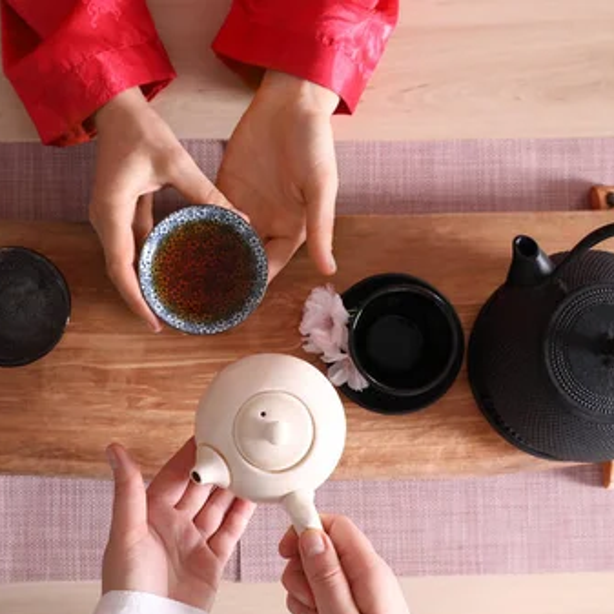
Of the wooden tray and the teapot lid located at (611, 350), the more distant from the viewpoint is the wooden tray.
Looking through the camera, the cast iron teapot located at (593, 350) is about 590 mm away.
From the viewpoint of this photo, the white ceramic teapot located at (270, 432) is 557 mm away.
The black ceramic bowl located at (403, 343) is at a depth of 679 mm.
